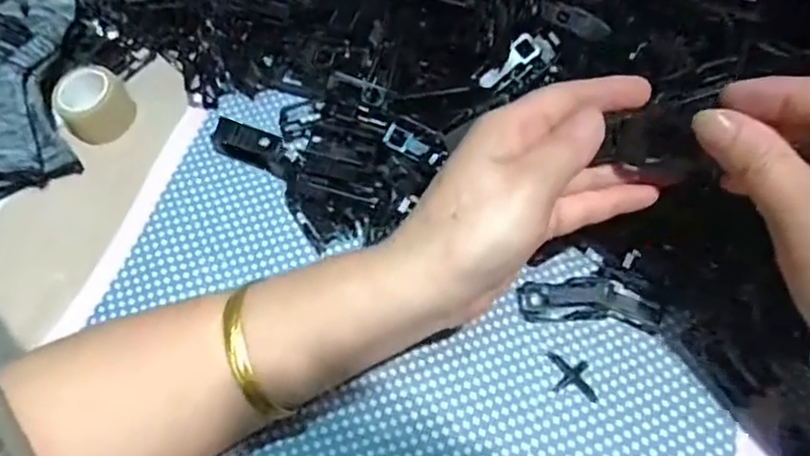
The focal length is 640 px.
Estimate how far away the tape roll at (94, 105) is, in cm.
36.5
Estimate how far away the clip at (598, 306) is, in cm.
31.2
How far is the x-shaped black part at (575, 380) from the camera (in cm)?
29.5
